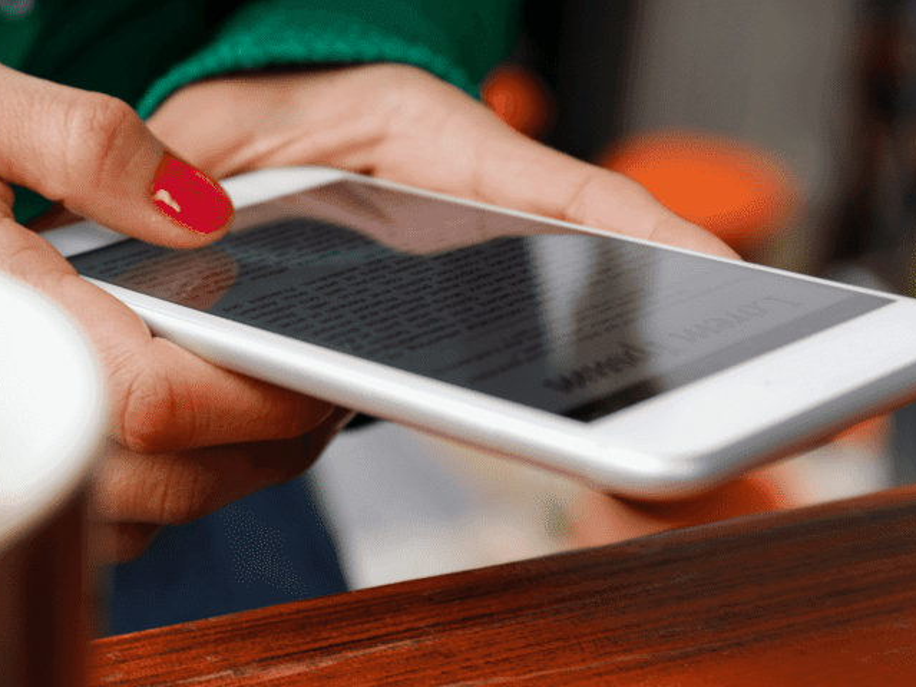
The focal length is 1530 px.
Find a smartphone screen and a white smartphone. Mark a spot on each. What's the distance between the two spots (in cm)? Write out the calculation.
Smartphone screen: pixel (482, 297), depth: about 21.8 cm
White smartphone: pixel (528, 330), depth: about 20.4 cm
Difference in the image plane: about 0.6 cm
Depth difference = 21.8 - 20.4 = 1.4 cm
Distance = sqrt(difference in the image plane^2 + depth difference^2) = sqrt(0.6^2 + 1.4^2) = 1.5 cm
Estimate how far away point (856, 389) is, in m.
0.18
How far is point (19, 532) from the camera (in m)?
0.11
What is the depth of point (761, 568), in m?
0.18
